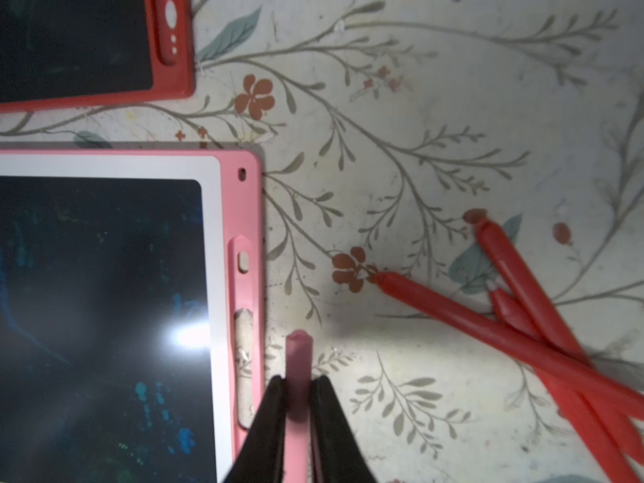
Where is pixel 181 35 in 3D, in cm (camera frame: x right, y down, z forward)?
(-5.3, -7.3, 9.7)

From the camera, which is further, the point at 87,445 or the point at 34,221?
the point at 87,445

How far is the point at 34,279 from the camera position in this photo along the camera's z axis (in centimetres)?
12.0

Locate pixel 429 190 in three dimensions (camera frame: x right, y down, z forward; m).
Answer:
(0.040, -0.018, 0.106)

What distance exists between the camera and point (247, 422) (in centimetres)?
13.1

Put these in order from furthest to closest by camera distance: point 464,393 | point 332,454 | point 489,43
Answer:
point 464,393, point 489,43, point 332,454

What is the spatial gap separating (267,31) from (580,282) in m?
0.146

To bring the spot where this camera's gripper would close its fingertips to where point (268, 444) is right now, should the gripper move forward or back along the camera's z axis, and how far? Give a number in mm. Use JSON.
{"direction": "back", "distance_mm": 31}

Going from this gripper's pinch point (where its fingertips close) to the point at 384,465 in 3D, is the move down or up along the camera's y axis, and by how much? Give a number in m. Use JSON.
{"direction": "down", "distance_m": 0.049}

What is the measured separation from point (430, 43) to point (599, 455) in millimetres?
164

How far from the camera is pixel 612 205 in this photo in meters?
0.103

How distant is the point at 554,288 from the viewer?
11.0 cm

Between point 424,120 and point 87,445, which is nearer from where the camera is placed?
point 424,120

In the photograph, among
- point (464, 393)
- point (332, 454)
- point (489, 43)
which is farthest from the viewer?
point (464, 393)

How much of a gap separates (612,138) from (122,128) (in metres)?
0.183

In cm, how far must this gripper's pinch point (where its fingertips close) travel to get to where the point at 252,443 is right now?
3.3

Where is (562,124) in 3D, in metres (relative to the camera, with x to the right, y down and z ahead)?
(0.082, -0.038, 0.099)

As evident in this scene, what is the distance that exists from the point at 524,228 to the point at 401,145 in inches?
2.13

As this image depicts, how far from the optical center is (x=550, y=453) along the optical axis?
124mm

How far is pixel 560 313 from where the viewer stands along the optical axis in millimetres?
112

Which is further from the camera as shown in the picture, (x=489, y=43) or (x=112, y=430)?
(x=112, y=430)

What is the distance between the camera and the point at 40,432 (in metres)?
0.138

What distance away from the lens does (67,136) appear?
0.111 m

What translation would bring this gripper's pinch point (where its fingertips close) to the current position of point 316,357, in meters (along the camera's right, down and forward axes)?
(0.003, -0.001, 0.027)

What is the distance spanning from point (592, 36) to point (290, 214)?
114 millimetres

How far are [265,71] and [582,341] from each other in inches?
6.16

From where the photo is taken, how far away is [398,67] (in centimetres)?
9.8
